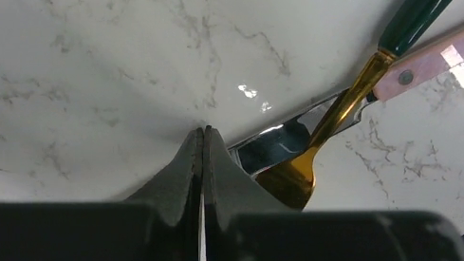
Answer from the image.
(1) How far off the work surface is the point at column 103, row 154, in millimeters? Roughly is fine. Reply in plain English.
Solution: Relative to the work surface, the height of the point at column 103, row 154 is 0 mm.
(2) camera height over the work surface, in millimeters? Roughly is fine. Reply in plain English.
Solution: The lens's height over the work surface is 132 mm.
